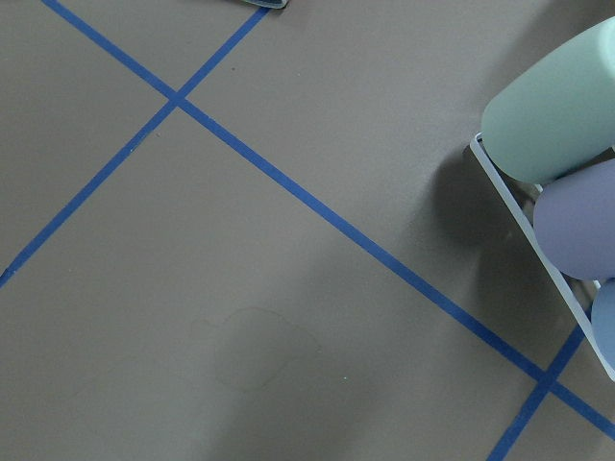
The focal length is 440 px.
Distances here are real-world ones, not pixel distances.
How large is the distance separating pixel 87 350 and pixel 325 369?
0.19 m

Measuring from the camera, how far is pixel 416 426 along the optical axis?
1.118 ft

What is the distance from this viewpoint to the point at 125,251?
0.38m

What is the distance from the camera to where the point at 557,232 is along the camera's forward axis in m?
0.29

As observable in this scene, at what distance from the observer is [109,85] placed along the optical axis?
42.0 cm

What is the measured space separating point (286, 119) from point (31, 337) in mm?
286

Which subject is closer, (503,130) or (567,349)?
(503,130)

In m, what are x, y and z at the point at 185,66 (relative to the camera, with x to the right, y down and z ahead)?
(-0.116, -0.155, 0.422)

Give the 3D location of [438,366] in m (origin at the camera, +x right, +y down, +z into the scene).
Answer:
(0.104, 0.109, 0.351)

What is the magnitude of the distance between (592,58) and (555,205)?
0.316 ft

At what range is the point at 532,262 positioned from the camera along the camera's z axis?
14.47 inches

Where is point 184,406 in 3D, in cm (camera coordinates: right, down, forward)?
(-9.7, 14.0, 35.0)

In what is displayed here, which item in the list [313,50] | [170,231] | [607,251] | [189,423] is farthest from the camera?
[313,50]

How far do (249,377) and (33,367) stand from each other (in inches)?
7.00

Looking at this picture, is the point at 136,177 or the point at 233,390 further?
the point at 136,177

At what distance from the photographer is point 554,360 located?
349mm

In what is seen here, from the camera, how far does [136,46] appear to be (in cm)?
43.0

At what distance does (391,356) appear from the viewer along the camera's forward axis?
1.160ft

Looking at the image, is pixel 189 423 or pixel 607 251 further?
pixel 189 423

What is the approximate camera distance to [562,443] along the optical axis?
335 mm

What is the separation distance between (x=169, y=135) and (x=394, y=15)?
24.4cm

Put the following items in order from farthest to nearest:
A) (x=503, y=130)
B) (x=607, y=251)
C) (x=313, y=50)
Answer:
(x=313, y=50), (x=503, y=130), (x=607, y=251)

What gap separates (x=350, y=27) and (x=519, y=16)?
162 millimetres
